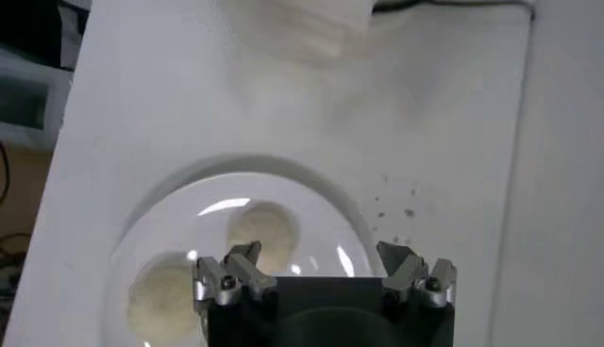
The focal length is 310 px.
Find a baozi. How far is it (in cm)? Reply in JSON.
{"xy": [261, 229], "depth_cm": 38.4}
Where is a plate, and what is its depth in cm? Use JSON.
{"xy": [304, 209], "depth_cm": 38.4}
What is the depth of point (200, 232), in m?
0.371
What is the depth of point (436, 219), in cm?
43.4
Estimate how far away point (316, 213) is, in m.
0.384
